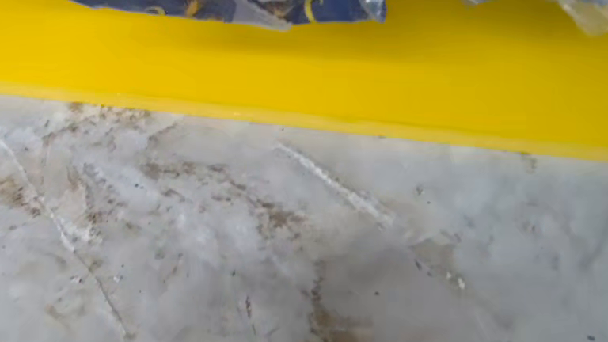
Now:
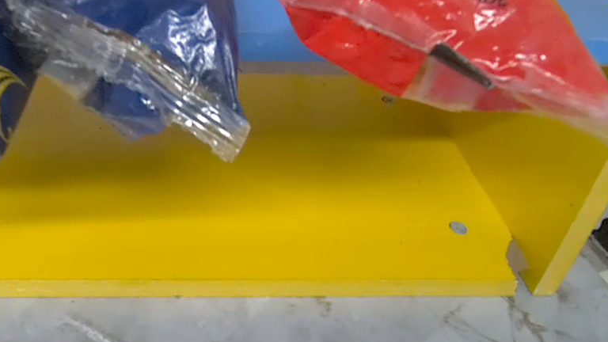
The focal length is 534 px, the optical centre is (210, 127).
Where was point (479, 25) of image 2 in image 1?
out of view
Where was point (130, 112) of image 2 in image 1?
out of view
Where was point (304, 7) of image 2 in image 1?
out of view
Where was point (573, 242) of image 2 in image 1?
out of view
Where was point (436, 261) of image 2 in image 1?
out of view
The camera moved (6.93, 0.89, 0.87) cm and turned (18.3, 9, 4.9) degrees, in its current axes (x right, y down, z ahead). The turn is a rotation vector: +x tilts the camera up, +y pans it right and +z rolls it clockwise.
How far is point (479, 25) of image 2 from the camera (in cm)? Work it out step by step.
Same point in image 1: out of view, so can't triangulate
Depth by eye ≈ 14.0 cm
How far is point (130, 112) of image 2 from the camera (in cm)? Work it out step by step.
Same point in image 1: out of view, so can't triangulate
Depth by eye ≈ 15.1 cm
